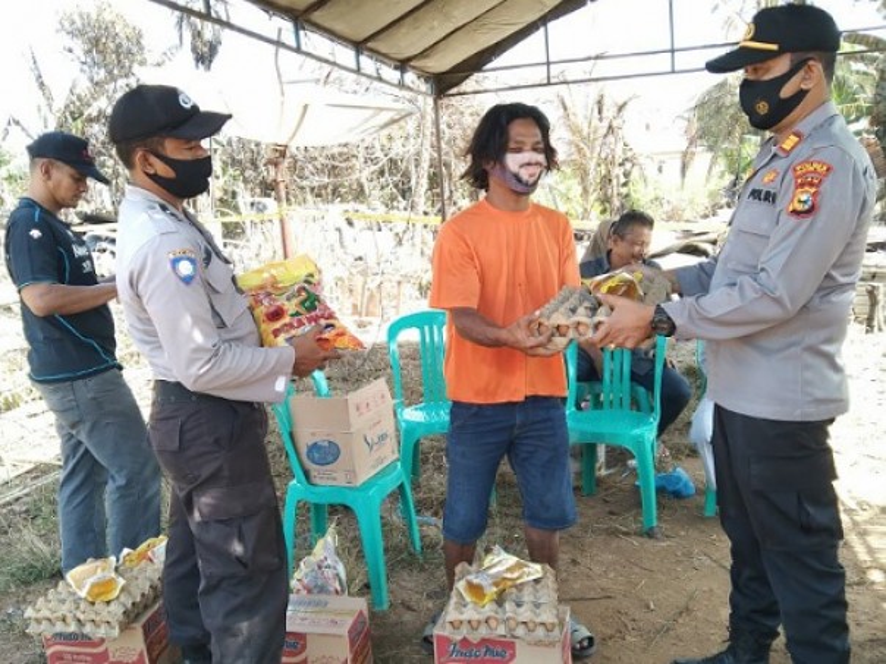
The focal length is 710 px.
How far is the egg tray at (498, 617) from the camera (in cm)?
201.8
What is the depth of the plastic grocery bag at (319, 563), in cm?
249.6
